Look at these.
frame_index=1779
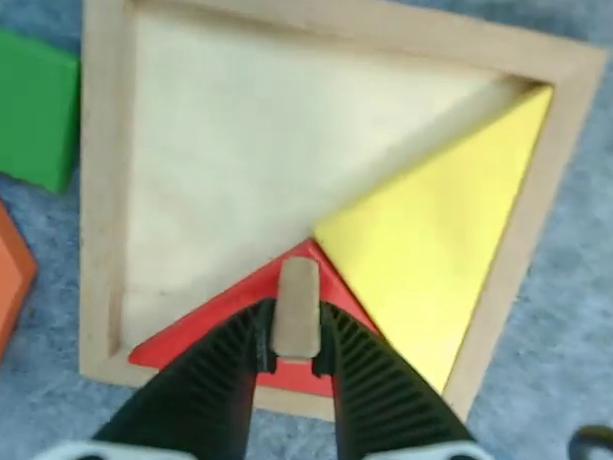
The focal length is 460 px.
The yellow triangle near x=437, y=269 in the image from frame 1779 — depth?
12.4 cm.
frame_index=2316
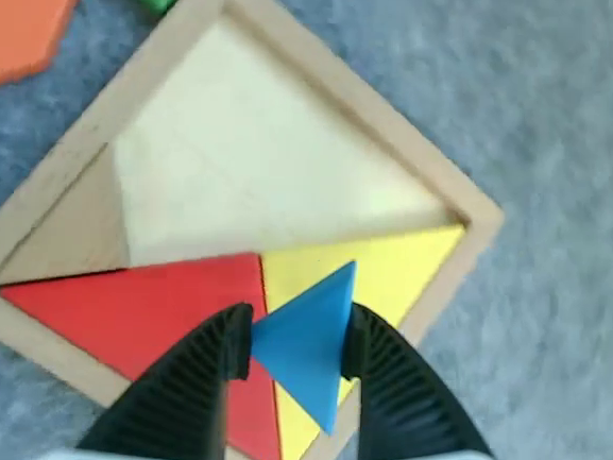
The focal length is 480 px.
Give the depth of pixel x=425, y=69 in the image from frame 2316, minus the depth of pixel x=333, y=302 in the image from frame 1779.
3.3 cm.
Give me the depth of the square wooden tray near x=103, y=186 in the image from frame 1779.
12.2 cm.
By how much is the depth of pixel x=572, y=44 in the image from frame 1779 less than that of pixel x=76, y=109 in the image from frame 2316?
3.1 cm.
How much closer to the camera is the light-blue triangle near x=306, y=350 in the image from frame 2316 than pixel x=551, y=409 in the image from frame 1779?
4.1 cm.
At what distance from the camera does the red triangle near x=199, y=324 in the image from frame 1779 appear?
13.7 cm.
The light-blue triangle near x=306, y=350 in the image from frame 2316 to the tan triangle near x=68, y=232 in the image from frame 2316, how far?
7.0 cm.
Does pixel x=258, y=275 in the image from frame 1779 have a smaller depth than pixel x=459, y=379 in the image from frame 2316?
Yes.
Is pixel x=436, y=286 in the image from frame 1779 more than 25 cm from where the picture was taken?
No.
